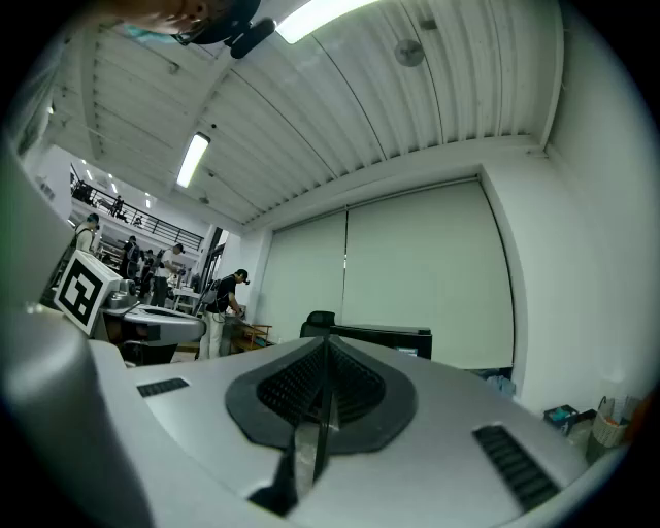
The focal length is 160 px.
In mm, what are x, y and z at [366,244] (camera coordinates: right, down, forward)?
(436, -185, 1867)

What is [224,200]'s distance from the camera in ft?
8.776

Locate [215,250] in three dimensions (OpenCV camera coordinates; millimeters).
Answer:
(-4972, -426, 5751)

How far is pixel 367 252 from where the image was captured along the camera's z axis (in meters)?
1.828

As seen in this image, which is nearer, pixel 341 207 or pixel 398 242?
pixel 398 242

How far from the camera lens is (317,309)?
1970mm

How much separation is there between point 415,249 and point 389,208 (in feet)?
2.088

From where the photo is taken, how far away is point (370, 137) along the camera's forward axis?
4.852 feet

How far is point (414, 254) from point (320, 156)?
1659 mm

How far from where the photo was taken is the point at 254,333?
194.8cm

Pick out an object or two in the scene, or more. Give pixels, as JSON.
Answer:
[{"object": "person", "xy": [229, 304]}]

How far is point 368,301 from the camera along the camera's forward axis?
5.370ft

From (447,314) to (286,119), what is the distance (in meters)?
2.553

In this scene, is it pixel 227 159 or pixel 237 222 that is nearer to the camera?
pixel 227 159

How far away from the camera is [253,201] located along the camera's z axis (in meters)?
2.744

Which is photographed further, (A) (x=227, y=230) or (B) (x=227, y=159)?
(A) (x=227, y=230)

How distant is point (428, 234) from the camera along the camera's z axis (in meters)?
1.479

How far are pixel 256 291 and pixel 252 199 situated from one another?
1.757 meters
